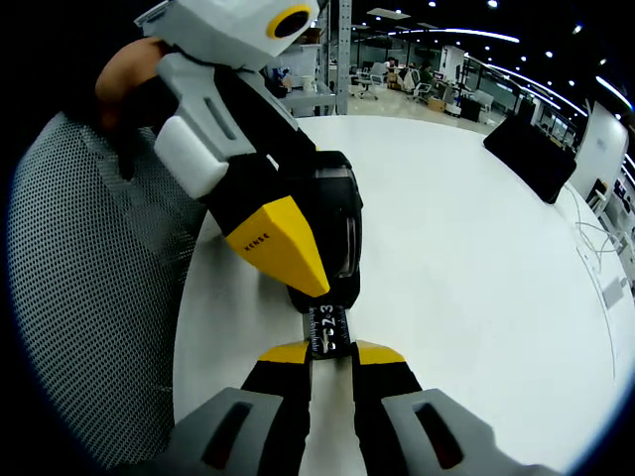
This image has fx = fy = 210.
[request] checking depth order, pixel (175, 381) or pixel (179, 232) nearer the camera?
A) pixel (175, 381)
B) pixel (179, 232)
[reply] A
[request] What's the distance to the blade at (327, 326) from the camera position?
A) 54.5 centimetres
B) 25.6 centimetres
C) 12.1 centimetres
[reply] C
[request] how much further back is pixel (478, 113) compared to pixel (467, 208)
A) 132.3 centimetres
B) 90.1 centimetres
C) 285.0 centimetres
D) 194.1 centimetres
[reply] C
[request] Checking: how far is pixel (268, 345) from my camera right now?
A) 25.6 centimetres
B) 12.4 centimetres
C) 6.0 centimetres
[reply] B
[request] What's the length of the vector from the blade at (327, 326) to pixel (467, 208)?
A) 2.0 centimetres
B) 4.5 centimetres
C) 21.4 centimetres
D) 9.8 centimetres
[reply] C
